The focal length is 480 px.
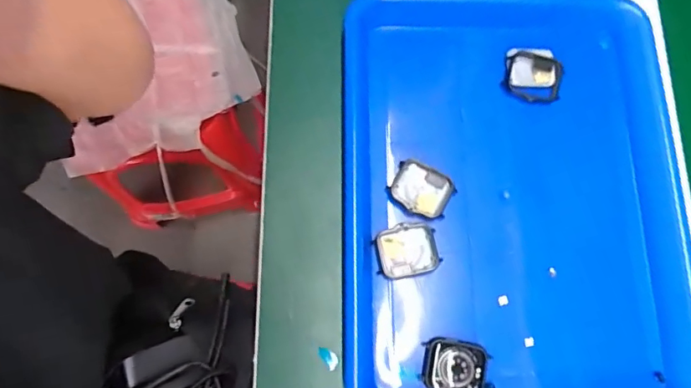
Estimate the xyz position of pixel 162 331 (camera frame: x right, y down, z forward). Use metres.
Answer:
(-0.168, 0.127, 0.443)

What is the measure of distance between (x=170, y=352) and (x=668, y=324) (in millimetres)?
408

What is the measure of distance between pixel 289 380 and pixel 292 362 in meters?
0.013

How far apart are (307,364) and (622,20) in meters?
0.361

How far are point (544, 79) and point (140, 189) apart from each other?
88.0 centimetres

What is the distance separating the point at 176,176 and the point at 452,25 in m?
0.766

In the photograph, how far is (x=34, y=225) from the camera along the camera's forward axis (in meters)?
0.307

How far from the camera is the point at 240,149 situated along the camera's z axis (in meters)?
0.795

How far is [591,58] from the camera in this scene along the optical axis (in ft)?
1.268

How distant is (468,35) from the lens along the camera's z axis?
1.309ft

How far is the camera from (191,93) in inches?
28.68

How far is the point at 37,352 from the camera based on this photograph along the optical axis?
0.307 metres

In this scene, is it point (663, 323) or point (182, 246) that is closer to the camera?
point (663, 323)

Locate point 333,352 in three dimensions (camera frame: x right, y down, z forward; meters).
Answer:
(-0.009, 0.116, 0.352)

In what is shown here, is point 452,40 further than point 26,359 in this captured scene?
Yes

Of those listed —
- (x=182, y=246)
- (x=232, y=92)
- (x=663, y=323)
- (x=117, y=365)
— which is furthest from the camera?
(x=182, y=246)

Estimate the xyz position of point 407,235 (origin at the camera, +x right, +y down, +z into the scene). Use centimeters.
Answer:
(4.7, 3.1, 36.3)

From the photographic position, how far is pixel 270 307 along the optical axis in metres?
0.358

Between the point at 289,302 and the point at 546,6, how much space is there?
1.018 ft

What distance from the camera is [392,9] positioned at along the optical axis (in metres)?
0.390

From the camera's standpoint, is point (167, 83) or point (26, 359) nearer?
point (26, 359)

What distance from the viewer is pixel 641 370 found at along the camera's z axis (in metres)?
0.349

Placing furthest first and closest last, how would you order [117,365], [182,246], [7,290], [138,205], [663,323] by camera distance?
[182,246] > [138,205] > [117,365] > [663,323] > [7,290]
